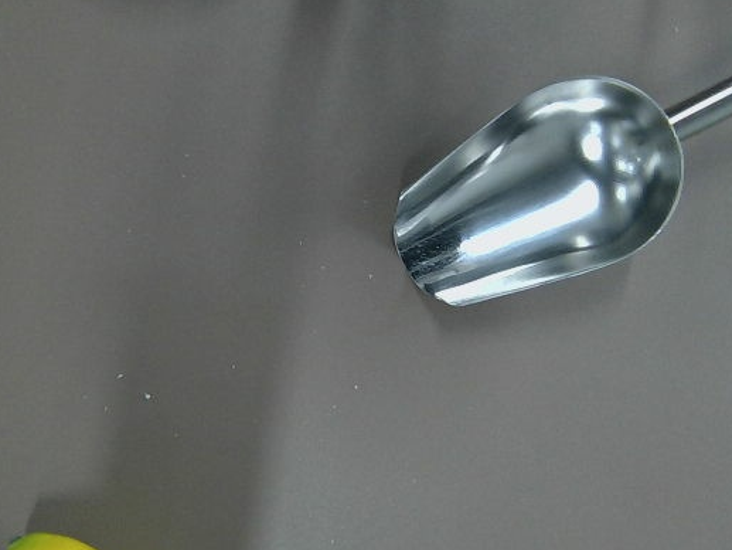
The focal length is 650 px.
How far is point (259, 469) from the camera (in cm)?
37.0
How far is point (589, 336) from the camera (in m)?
0.37
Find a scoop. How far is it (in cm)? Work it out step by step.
Pixel: (567, 183)
Edge pixels: (568, 81), (622, 258)
Apparent span = √((622 − 568)² + (258 − 81)²) = 185 px
Actual span ≈ 9.5 cm
Depth = focal length × actual span ÷ apparent span = 650 × 9.5 ÷ 185 = 33.4 cm
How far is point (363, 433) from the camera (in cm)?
36.9
